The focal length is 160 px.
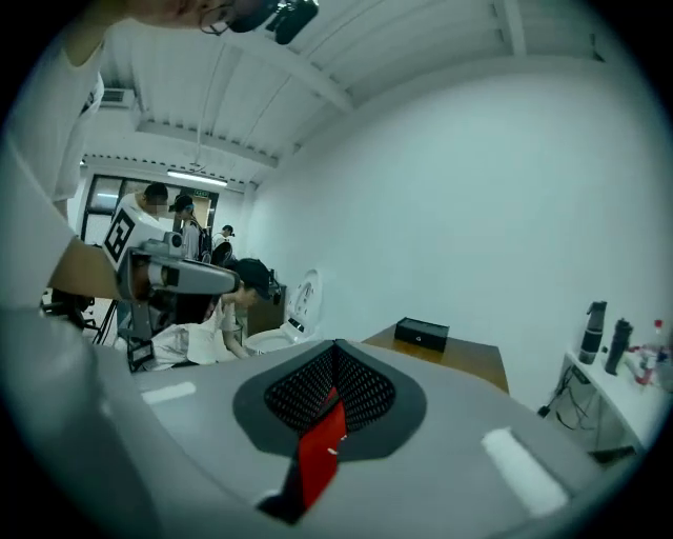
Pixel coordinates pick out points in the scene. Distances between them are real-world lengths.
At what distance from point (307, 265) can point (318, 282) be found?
1.081 ft

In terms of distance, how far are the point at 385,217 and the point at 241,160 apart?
10.412 feet

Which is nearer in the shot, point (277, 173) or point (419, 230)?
point (419, 230)

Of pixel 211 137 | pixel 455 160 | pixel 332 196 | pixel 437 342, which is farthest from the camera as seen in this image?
pixel 211 137

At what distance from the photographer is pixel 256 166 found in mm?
2757

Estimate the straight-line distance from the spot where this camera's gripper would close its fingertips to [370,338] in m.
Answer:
0.690

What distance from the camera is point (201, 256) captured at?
1350mm

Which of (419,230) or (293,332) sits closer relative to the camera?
(419,230)

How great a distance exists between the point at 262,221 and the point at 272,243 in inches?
31.90

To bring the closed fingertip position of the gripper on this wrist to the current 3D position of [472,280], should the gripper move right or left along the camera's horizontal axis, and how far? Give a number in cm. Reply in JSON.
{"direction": "right", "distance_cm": 67.0}

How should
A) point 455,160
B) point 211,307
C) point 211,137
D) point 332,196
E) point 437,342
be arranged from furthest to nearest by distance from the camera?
point 211,137 → point 332,196 → point 455,160 → point 437,342 → point 211,307

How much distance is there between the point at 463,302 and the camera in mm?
663

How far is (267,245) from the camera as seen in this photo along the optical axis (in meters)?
2.438

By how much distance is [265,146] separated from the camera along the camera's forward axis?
2148 mm

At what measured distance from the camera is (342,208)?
129.9 cm

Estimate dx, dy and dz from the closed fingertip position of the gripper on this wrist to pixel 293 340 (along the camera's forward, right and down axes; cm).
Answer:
(109.4, -34.6, 56.0)

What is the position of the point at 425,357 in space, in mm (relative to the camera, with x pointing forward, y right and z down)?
(525, 344, 360)

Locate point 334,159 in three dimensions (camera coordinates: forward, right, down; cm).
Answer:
(141.2, -2.4, -105.2)

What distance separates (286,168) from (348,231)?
1834 mm

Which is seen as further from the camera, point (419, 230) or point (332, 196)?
point (332, 196)

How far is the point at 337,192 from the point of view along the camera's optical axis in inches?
53.51

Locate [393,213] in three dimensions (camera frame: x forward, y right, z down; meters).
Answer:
(0.968, 0.365, -0.336)

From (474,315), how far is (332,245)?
109.9 centimetres

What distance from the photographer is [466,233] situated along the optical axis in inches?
26.34

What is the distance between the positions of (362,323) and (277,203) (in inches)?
85.27

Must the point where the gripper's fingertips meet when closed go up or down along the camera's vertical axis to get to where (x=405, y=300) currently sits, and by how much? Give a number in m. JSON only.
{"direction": "down", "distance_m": 0.155}

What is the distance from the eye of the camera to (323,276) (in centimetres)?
140.4
